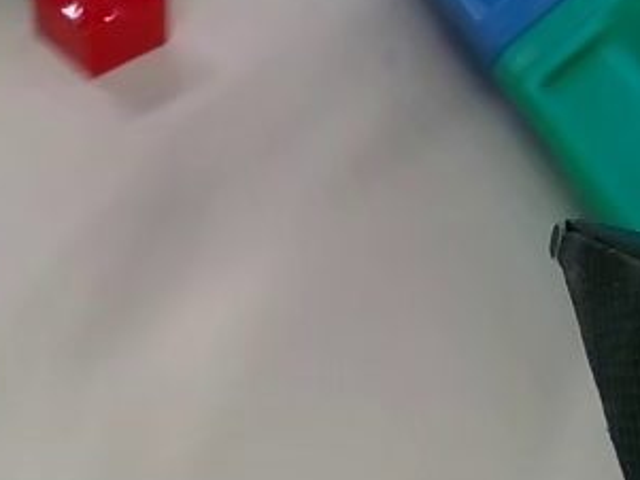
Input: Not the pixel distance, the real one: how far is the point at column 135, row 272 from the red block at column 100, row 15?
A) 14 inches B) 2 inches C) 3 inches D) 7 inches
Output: C
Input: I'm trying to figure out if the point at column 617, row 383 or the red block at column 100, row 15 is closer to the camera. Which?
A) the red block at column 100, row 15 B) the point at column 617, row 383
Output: B
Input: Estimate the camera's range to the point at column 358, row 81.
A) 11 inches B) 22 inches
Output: A
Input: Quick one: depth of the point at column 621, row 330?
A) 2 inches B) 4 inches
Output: B
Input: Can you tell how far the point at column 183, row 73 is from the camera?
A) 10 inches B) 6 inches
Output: A
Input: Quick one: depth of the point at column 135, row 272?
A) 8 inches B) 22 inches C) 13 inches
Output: A
